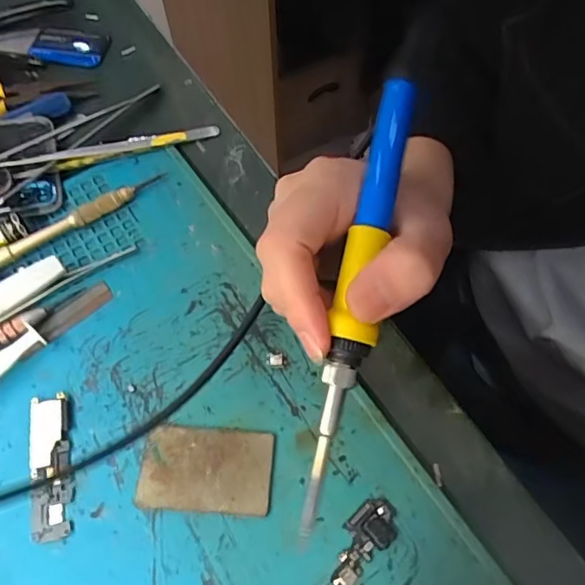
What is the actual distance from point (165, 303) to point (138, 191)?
0.076m

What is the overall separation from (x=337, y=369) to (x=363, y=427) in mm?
62

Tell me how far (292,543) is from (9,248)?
0.214m

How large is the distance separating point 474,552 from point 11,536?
8.00 inches

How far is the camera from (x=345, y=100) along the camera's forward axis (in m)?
1.222

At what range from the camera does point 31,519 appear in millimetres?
235

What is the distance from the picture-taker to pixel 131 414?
0.846 feet

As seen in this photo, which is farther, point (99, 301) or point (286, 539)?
point (99, 301)

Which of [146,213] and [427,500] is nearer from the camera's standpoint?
[427,500]

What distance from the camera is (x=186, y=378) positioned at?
266mm

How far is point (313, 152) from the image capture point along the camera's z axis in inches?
51.43

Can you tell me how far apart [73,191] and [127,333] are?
0.103 m

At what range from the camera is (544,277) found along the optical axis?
0.368 meters

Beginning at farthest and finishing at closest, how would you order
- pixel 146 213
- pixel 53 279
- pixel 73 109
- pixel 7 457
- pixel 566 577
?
pixel 73 109
pixel 146 213
pixel 53 279
pixel 7 457
pixel 566 577

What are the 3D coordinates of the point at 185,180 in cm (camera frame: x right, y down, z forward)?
(-6.5, -6.8, 31.9)

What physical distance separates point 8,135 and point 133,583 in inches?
10.71

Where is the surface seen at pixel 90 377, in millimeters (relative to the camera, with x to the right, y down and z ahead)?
(-102, 43, 266)

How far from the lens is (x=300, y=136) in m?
1.255

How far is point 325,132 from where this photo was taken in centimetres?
128.1

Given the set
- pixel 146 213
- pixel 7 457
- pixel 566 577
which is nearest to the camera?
pixel 566 577

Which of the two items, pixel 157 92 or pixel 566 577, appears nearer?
pixel 566 577

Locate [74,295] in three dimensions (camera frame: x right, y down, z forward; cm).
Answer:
(-11.8, 0.2, 28.6)

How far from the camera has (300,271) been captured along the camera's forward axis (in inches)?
7.79
